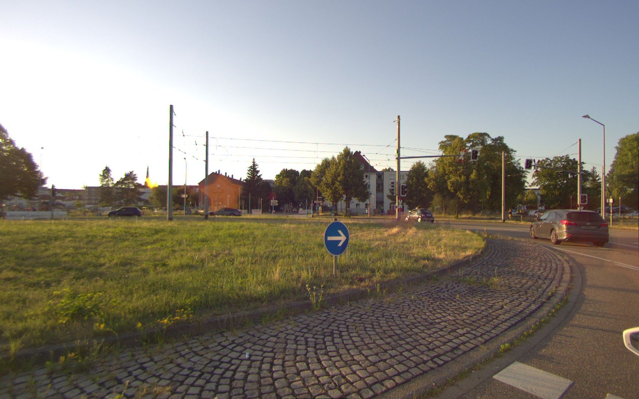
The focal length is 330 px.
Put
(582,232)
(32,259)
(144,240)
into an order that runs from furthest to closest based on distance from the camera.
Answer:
(582,232), (144,240), (32,259)

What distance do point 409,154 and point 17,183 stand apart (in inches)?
2519

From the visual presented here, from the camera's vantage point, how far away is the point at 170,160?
81.1 ft

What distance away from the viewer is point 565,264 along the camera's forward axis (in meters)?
7.94

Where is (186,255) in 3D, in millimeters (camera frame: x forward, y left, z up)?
(6662, 2756, -1054)

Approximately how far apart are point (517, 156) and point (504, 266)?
64822mm

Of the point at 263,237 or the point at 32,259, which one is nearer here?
the point at 32,259

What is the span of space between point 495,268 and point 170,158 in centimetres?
2367

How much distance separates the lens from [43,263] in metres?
6.39

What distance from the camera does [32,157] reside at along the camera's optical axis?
56612mm

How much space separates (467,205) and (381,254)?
62812 mm

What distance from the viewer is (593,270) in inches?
294

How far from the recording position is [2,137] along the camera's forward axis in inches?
2143

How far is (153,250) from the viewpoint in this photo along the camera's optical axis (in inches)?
306

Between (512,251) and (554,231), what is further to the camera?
(554,231)

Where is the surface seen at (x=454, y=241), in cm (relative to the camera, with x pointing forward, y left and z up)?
(1113, -451, -128)

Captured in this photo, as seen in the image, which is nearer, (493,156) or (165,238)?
(165,238)

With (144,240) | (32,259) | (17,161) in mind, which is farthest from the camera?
(17,161)

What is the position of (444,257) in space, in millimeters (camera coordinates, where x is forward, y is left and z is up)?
(7745, -2885, -1266)

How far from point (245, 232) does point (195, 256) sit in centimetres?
428

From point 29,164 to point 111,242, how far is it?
211ft

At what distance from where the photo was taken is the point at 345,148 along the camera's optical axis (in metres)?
59.7

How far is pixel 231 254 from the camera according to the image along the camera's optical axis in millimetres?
7297
